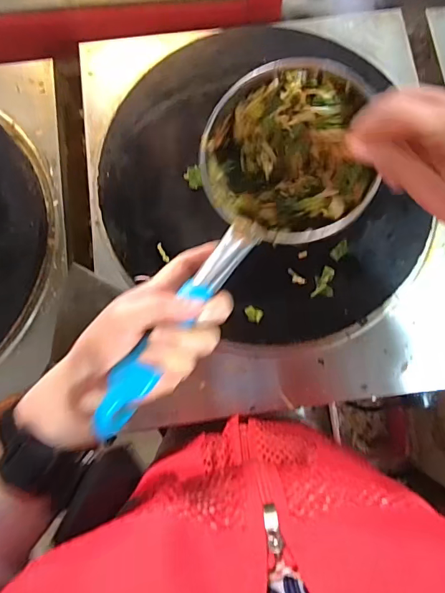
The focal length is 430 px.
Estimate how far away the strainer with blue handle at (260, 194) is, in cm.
36.1
